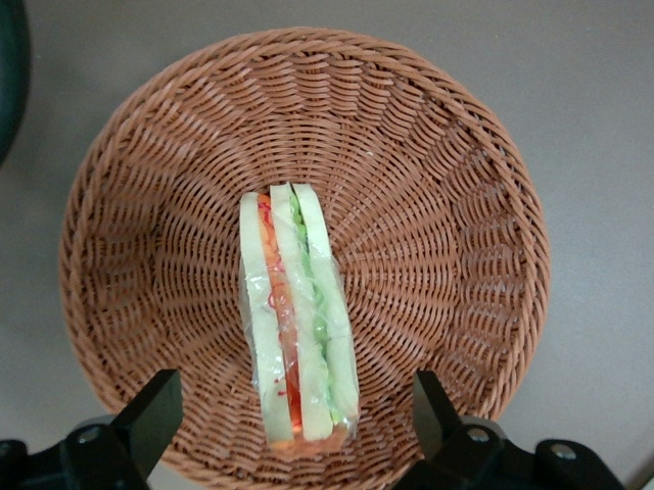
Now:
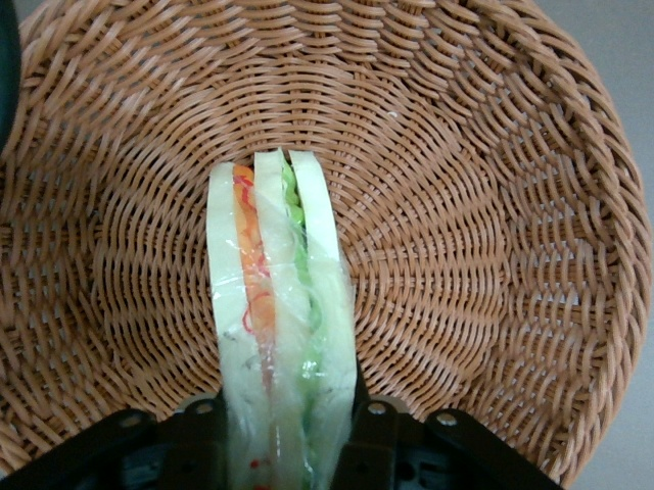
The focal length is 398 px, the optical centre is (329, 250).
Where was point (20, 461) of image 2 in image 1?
[115, 398]
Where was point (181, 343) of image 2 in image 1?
[218, 322]
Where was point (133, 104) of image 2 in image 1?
[184, 151]
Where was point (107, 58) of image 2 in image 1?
[169, 124]
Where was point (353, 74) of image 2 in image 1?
[340, 124]
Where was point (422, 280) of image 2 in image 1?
[392, 274]
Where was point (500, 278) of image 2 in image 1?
[453, 272]
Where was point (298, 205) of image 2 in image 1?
[302, 223]
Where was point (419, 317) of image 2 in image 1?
[391, 302]
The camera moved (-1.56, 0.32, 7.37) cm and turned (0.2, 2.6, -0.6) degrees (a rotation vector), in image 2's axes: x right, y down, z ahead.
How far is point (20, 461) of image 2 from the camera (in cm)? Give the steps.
In image 1: (115, 398)
Lens distortion: small
With the camera's turn undone = (115, 398) rotated by (-0.2, -2.6, 0.6) degrees = (89, 401)
Shift in x = 89 - 20 = 69 px
Pixels from centre = 89 - 329 = -240 px
Depth = (focal length × move right - pixels from centre × move ahead) / shift = (398 × (-1.56) - (-240) × 7.37) / 69 = (-620.88 - (-1768.8)) / 69 = 1147.92 / 69 = 16.6 cm
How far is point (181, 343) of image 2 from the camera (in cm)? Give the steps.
In image 1: (218, 322)
Lens distortion: small
With the camera's turn undone = (218, 322) rotated by (-0.2, -2.6, 0.6) degrees = (197, 323)
Shift in y = 323 - 343 = -20 px
Pixels from centre = 323 - 250 = 73 px
Depth = (focal length × move down - pixels from centre × move ahead) / shift = (398 × 0.32 - 73 × 7.37) / (-20) = (127.36 - 538.01) / (-20) = -410.65 / (-20) = 20.5 cm
